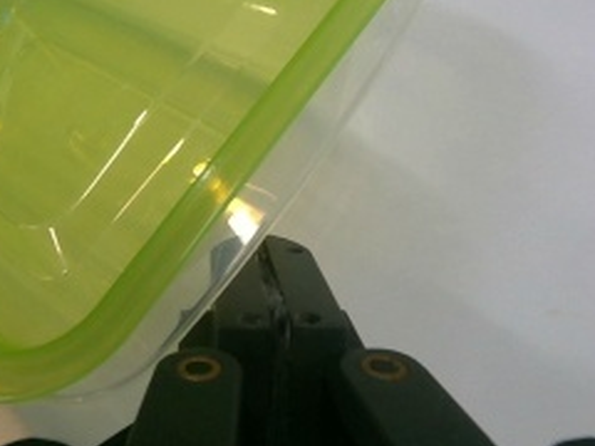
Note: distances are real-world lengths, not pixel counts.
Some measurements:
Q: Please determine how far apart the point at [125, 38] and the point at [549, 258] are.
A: 13.4 centimetres.
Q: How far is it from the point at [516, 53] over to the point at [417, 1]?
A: 3.0 centimetres.
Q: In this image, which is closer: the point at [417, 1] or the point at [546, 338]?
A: The point at [546, 338].
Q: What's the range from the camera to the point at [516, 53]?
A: 15.1 centimetres.
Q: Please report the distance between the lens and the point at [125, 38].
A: 16.8 centimetres.
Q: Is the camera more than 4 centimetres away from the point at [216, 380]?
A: Yes.
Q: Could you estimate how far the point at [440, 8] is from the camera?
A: 15.9 centimetres.
